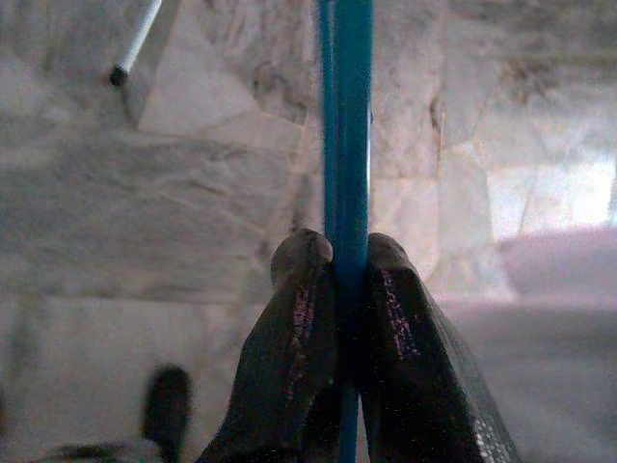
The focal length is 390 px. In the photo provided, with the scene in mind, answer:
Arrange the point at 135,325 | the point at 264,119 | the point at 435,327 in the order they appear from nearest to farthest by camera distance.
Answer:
the point at 435,327 < the point at 135,325 < the point at 264,119

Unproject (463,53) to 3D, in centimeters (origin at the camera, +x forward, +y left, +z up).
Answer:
(97.1, -38.1, 43.1)

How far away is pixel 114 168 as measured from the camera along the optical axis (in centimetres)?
70.7

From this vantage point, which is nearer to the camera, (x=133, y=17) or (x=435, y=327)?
(x=435, y=327)

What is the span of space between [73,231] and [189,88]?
13.72 inches

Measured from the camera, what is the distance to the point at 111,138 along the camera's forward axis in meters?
0.72

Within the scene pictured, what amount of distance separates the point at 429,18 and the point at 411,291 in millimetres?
1091

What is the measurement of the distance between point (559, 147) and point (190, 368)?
97.5 cm

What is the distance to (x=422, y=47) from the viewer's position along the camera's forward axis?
948mm

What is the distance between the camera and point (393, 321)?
63mm

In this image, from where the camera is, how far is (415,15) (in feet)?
3.18

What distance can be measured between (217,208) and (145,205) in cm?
12.7

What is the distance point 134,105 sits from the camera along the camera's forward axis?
74.6 centimetres

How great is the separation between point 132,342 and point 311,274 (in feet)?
2.17

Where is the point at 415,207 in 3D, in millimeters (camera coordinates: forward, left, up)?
(829, -225, 39)

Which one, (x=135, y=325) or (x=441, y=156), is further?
(x=441, y=156)

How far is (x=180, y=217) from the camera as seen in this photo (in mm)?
710

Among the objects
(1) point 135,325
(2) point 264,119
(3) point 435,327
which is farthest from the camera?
(2) point 264,119

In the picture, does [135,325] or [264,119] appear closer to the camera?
[135,325]

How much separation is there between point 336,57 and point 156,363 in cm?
67.4

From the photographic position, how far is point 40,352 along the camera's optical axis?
0.60m

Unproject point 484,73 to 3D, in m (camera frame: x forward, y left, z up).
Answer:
(0.970, -0.434, 0.380)

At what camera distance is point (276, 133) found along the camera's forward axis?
797 millimetres
